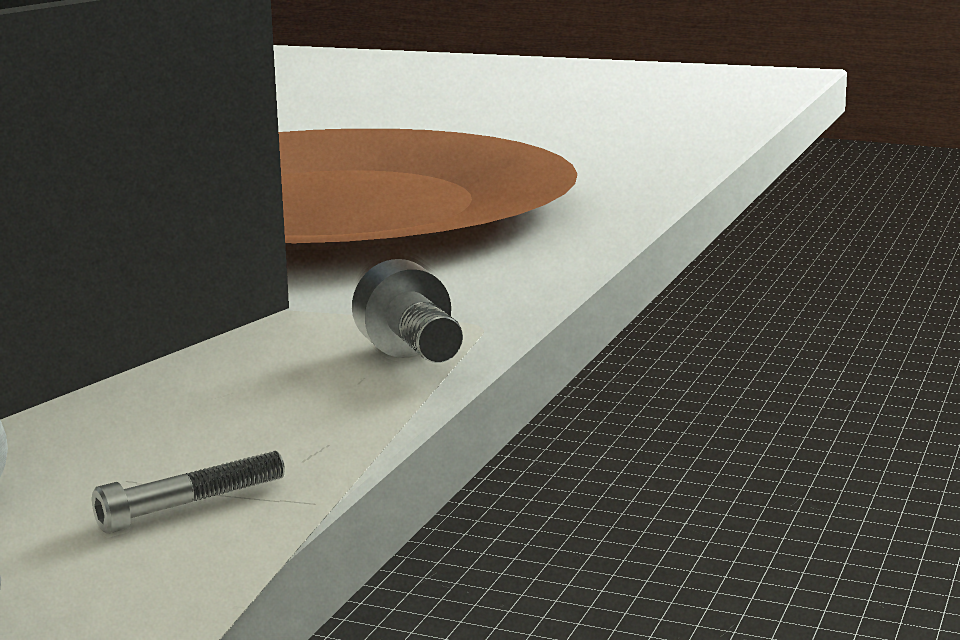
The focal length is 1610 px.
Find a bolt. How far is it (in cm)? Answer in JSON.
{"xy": [406, 312], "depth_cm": 51.4}
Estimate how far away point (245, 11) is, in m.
0.545
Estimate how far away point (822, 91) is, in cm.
99.6
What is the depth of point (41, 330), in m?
0.495
